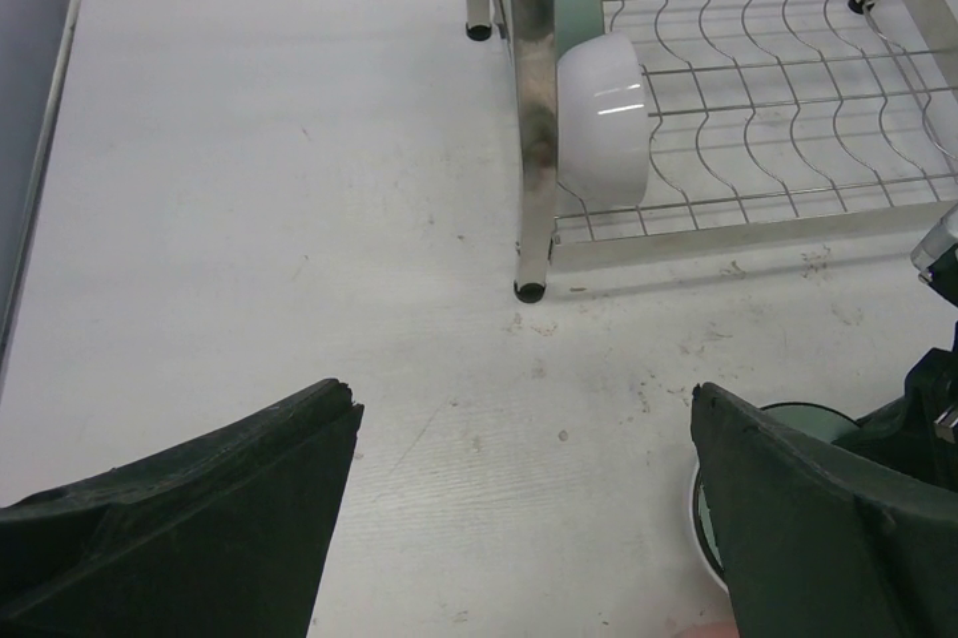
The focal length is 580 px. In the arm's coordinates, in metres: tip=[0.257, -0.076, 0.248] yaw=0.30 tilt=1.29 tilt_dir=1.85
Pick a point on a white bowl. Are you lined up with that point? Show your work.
White bowl: at (603, 112)
Going straight down, the gripper lands at: (502, 497)
Offset right in the image ≈ 0.048 m
Offset up in the image ≈ 0.201 m
Image right, in the arm's axes = (cos(yaw), sin(yaw)) = (cos(0.30), sin(0.30)) = (0.955, 0.296)
Image up, in the arm's axes = (-sin(yaw), cos(yaw)) = (-0.296, 0.955)
Move = offset right × image right + offset up × image up = 0.048 × (0.955, 0.296) + 0.201 × (-0.296, 0.955) = (-0.014, 0.206) m
Goal = tip + move = (0.257, -0.076) + (-0.014, 0.206) = (0.243, 0.130) m
Distance to move = √((-0.014)² + 0.206²) = 0.206 m
Lined up (within 0.02 m)? 0.206 ≥ 0.02, so no
